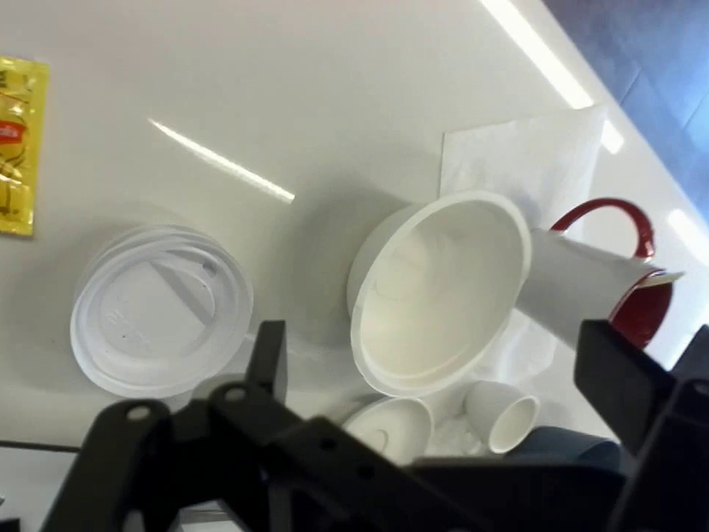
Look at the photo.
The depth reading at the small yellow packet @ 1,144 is 23 cm.
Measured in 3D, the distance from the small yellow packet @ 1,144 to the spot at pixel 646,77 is 152 cm.
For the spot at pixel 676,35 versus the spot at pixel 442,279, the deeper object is the spot at pixel 676,35.
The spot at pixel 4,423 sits 29 cm from the camera.
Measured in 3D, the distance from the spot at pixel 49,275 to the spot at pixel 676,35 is 158 cm.
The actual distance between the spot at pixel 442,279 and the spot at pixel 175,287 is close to 22 cm.
